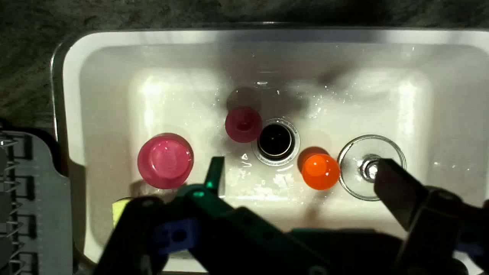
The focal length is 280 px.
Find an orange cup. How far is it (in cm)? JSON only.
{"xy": [321, 172], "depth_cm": 56.8}
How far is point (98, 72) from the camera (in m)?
0.514
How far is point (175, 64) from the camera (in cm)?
59.0
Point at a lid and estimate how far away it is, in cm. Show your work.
Position in the image: (353, 168)
Endpoints: (346, 191), (389, 139)
Span in pixels = sqrt((389 - 346)^2 + (191 - 139)^2) = 67 px
True span: about 15.1 cm
Depth = focal length * true span / span in pixels = 280 * 15.1 / 67 = 63.1 cm
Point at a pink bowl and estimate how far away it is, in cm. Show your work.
Position in the image: (165, 161)
Endpoints: (153, 186), (177, 134)
Span in pixels = sqrt((177 - 153)^2 + (186 - 134)^2) = 57 px
True span: about 12.9 cm
Depth = focal length * true span / span in pixels = 280 * 12.9 / 57 = 63.4 cm
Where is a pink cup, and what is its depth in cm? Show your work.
Position in the image: (243, 124)
Endpoints: (225, 124), (262, 124)
Span in pixels = 262 - 225 = 37 px
True span: about 7.5 cm
Depth = focal length * true span / span in pixels = 280 * 7.5 / 37 = 56.8 cm
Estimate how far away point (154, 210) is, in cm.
10.3
